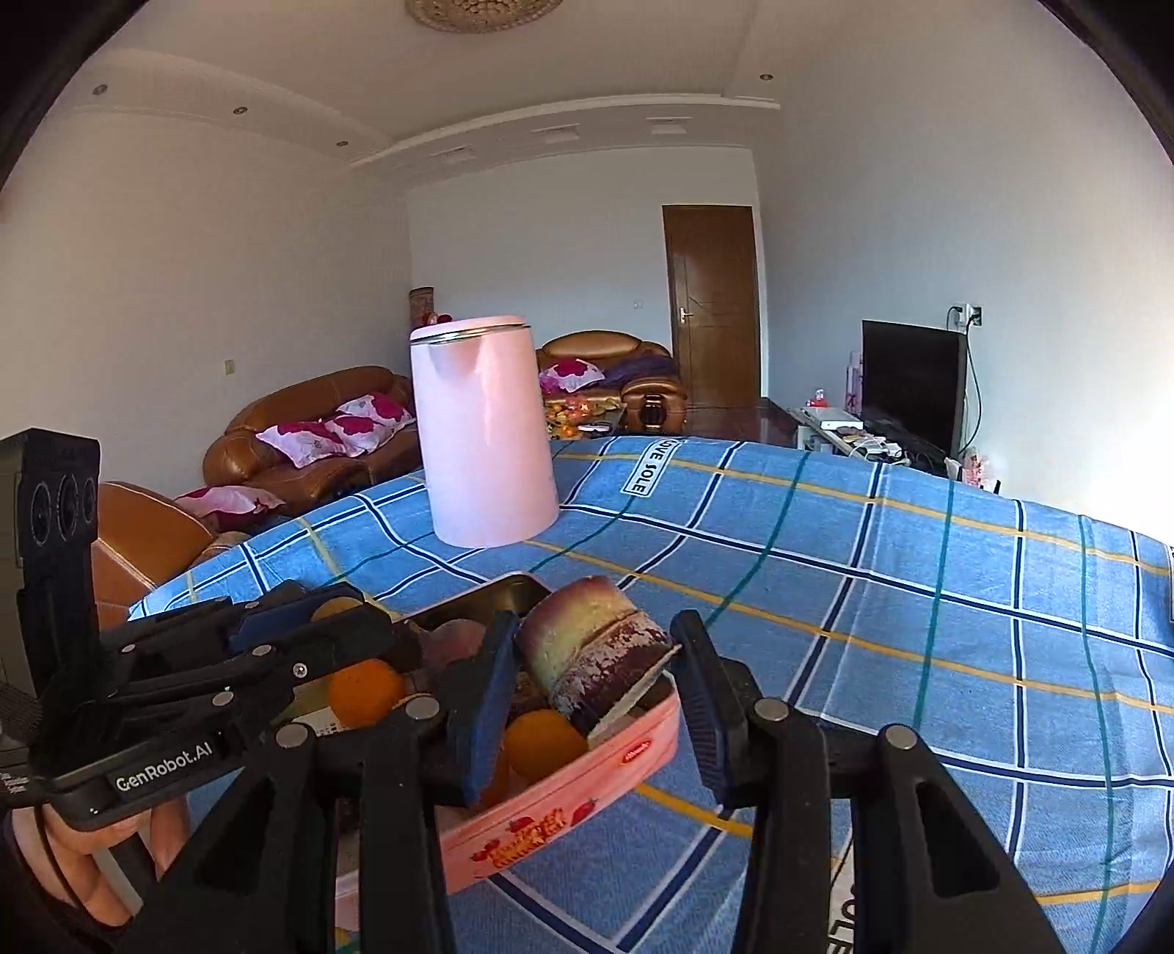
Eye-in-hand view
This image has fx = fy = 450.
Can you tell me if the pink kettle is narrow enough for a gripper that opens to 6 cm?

No.

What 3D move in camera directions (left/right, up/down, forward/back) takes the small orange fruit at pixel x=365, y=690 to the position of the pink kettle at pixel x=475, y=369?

2.2 cm right, 21.8 cm up, 16.3 cm forward.

